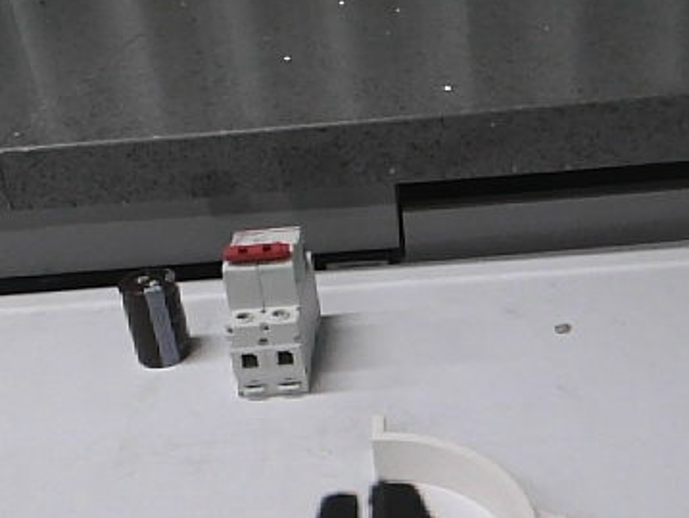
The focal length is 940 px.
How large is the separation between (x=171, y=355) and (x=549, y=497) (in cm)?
21.7

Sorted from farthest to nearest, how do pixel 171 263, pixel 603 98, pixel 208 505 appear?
pixel 171 263, pixel 603 98, pixel 208 505

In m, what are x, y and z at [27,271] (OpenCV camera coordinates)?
(-0.202, 0.008, 0.609)

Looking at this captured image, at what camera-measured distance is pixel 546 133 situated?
0.52 metres

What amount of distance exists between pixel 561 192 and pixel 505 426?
7.50 inches

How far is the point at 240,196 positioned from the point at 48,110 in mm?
153

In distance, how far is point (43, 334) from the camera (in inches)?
21.58

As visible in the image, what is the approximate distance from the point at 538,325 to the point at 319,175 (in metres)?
0.15

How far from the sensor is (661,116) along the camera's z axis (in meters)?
0.51

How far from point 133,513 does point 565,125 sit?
302 millimetres

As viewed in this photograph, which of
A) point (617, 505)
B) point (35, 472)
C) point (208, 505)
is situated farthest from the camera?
point (35, 472)

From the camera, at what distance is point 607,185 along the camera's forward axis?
56.3 cm

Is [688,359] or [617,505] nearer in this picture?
[617,505]

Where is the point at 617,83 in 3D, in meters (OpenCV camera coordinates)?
(0.154, -0.099, 0.538)

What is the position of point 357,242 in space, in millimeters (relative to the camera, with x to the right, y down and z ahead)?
(8, -10, 584)

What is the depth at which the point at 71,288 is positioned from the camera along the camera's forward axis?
0.61m

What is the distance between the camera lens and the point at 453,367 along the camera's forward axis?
47.0cm

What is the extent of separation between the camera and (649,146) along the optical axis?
20.50 inches

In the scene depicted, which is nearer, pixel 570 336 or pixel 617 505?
pixel 617 505

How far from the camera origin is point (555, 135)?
20.55 inches

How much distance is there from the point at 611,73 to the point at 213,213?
249mm

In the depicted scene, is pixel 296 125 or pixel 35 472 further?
pixel 296 125

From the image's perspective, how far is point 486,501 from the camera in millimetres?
373
